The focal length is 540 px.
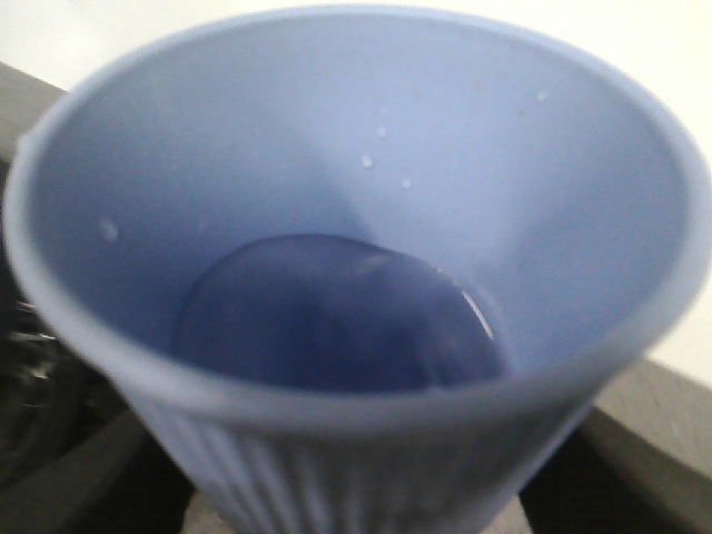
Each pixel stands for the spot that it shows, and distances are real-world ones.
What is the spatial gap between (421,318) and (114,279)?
0.082m

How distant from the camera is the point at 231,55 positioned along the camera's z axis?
0.108m

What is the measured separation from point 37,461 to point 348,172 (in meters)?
0.218

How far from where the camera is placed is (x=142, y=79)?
9.7 centimetres

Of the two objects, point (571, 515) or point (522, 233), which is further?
point (522, 233)

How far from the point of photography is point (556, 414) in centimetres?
8.0

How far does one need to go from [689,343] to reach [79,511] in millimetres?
408

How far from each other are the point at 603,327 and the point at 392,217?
64 mm

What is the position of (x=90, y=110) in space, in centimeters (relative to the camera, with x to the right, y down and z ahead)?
(-4.4, -2.4, 9.0)

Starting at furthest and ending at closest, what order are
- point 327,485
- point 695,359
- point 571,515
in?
point 695,359
point 571,515
point 327,485

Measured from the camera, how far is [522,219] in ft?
0.386

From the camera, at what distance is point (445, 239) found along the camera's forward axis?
140 millimetres

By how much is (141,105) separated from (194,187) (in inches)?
0.83

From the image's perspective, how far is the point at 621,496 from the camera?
0.078 metres

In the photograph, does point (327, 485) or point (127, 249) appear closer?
point (327, 485)

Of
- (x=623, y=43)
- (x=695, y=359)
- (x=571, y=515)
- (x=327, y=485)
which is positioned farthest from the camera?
(x=695, y=359)

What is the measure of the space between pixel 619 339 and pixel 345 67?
0.077 metres

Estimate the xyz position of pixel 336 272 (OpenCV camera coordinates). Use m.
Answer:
(-0.007, 0.005, 0.151)

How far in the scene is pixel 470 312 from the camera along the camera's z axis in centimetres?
14.0

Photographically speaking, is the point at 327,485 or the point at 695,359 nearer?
the point at 327,485

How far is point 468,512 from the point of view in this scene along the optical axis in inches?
3.15

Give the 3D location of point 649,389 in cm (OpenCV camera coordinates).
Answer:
(19.4, 9.0, 37.0)

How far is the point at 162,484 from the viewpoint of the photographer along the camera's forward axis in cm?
9.7
